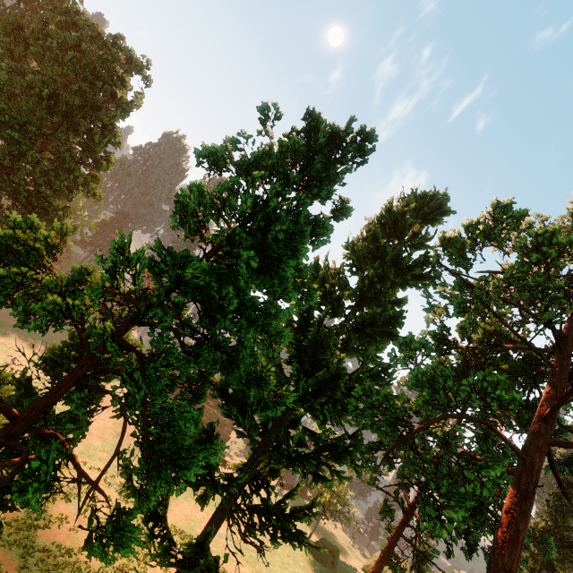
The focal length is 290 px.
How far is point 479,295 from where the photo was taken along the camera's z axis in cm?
1437

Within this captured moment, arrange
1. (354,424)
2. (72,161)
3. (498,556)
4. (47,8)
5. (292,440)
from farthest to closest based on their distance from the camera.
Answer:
(47,8), (72,161), (292,440), (354,424), (498,556)

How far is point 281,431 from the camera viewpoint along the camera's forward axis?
1525cm

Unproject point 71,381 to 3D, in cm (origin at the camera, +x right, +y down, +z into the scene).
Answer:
(-553, 245, 736)

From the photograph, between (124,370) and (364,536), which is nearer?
(124,370)

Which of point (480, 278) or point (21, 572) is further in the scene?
point (21, 572)

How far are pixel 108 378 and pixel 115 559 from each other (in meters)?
9.72

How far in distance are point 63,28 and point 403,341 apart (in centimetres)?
4432

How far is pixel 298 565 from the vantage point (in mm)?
35969

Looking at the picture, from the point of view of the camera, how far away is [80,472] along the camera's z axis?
7633 millimetres

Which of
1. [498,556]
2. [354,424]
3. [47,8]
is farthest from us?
[47,8]

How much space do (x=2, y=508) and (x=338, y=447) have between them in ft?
48.7

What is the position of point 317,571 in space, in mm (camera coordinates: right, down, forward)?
(3959, 36547, 36719)

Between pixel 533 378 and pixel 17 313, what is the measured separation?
24165 mm

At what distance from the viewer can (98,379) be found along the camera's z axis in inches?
566

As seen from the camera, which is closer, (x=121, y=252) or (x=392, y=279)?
(x=121, y=252)

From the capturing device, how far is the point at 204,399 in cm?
1016

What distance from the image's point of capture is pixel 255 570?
1202 inches

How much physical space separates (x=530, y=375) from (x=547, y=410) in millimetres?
4560

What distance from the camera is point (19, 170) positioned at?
21703 millimetres

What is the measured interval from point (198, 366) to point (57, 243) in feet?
19.5

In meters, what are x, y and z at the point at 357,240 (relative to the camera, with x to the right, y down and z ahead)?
(4.67, -3.02, 18.78)

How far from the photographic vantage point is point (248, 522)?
13898mm
